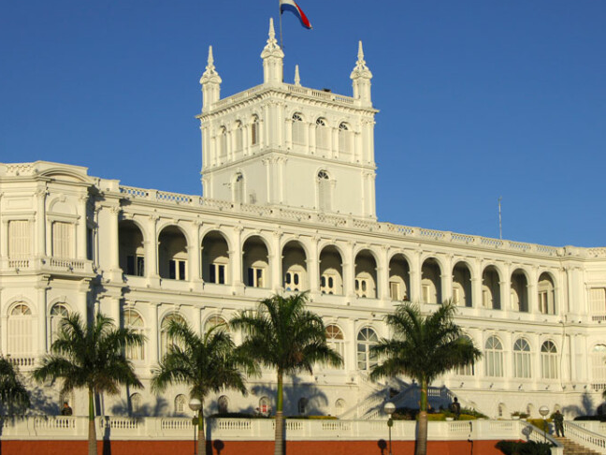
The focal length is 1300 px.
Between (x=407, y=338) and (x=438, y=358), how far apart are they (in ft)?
6.44

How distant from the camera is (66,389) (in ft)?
179

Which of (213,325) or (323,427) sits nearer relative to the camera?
(323,427)

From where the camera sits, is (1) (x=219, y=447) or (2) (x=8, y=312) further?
(2) (x=8, y=312)

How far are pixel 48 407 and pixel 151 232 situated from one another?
567 inches

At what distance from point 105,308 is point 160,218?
7.54 meters

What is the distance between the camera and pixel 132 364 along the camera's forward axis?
68.5m

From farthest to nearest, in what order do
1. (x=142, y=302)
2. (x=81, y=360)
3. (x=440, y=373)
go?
1. (x=142, y=302)
2. (x=440, y=373)
3. (x=81, y=360)

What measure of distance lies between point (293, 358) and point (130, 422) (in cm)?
782

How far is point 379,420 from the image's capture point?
211ft

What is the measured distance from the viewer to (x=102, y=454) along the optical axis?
5560cm

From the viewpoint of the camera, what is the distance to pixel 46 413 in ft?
221

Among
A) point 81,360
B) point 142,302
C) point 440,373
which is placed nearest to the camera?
point 81,360

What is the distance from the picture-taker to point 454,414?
71.4 metres

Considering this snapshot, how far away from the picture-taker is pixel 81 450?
55.2m

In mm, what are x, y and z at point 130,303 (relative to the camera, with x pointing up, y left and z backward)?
(-4468, 10115, -76030)

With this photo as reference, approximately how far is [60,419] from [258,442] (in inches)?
387

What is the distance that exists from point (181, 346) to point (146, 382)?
293 cm

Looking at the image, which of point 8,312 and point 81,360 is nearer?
point 81,360

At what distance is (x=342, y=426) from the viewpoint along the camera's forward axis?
62.3 metres

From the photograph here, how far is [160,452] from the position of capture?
57.0 meters

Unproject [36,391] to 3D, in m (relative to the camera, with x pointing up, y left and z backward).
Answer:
(-8.52, 13.82, -67.29)

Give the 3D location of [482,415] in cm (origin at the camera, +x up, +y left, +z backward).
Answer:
(-1100, -1051, -7620)
